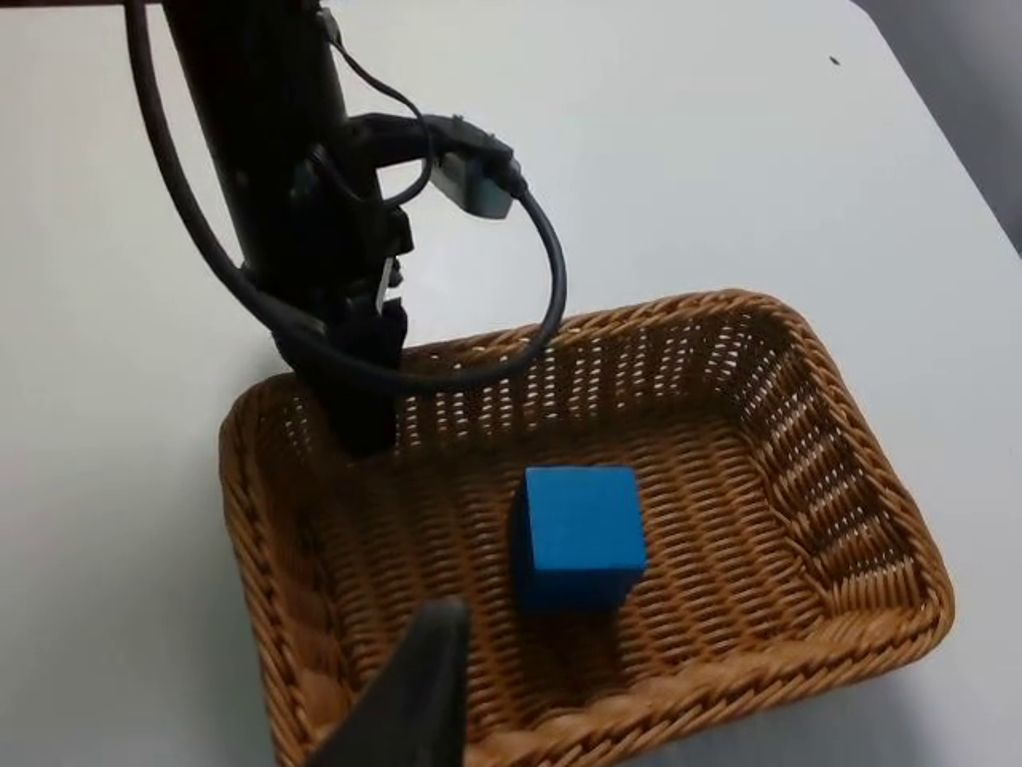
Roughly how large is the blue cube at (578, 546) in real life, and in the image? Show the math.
True size ≈ 6.8 cm
Edge pixels: (578, 467), (578, 609)
Size in pixels = 609 − 467 = 142 px
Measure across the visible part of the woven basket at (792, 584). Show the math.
True size ≈ 30.2 cm
Edge pixels: (249, 608), (896, 479)
Size in pixels = √((896 − 249)² + (608 − 479)²) = 660 px
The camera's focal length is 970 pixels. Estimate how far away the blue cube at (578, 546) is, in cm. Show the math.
Distance from the camera = focal length × true size ÷ size in pixels = 970 × 6.8 ÷ 142 = 46.5 cm
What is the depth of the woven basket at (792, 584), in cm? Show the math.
Distance from the camera = focal length × true size ÷ size in pixels = 970 × 30.2 ÷ 660 = 44.4 cm
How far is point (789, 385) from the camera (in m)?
0.509
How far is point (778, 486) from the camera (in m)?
0.515
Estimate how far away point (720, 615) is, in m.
0.478
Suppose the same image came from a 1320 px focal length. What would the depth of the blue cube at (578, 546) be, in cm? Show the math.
Distance from the camera = focal length × true size ÷ size in pixels = 1320 × 6.8 ÷ 142 = 63.2 cm
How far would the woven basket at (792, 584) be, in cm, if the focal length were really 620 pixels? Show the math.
Distance from the camera = focal length × true size ÷ size in pixels = 620 × 30.2 ÷ 660 = 28.4 cm
